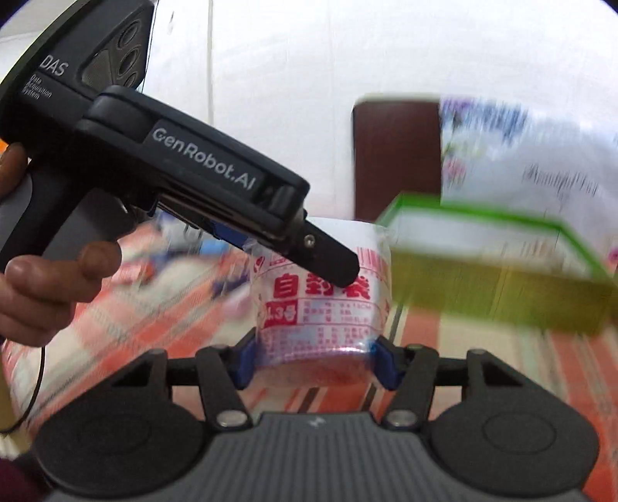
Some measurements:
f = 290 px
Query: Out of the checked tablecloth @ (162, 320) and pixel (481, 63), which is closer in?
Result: the checked tablecloth @ (162, 320)
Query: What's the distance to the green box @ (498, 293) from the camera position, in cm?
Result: 22.5 cm
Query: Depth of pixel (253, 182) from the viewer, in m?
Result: 0.086 m
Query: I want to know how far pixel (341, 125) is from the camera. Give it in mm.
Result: 523 mm
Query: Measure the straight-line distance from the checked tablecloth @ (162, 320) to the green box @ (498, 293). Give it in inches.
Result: 13.5 in
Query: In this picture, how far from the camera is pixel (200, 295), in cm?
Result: 33.1 cm
